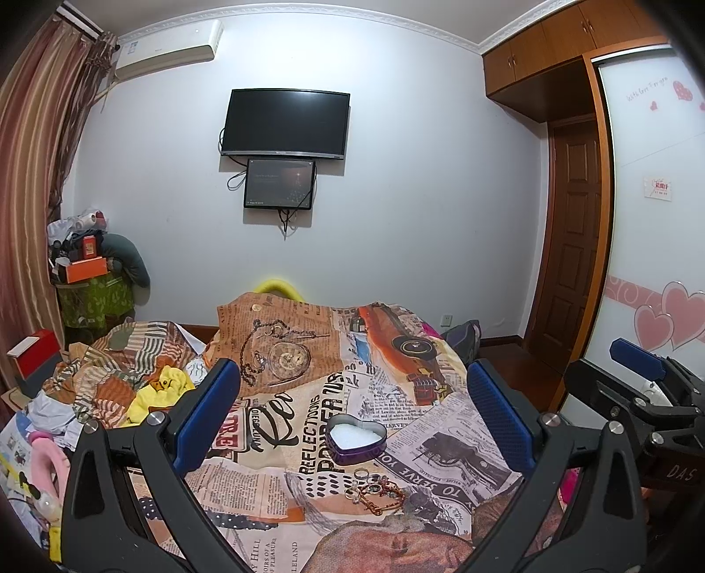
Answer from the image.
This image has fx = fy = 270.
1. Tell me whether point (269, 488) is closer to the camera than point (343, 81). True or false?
True.
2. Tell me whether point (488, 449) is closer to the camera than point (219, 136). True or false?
True.
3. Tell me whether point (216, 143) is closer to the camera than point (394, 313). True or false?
False.
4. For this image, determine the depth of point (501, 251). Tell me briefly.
Point (501, 251) is at a depth of 6.2 feet.
